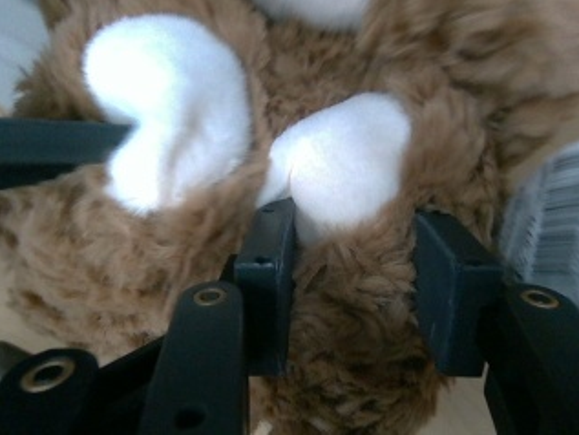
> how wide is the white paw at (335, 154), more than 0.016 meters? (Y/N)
Y
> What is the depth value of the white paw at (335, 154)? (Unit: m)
0.081
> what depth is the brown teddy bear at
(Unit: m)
0.084
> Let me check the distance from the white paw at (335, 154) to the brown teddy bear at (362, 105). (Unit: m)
0.013
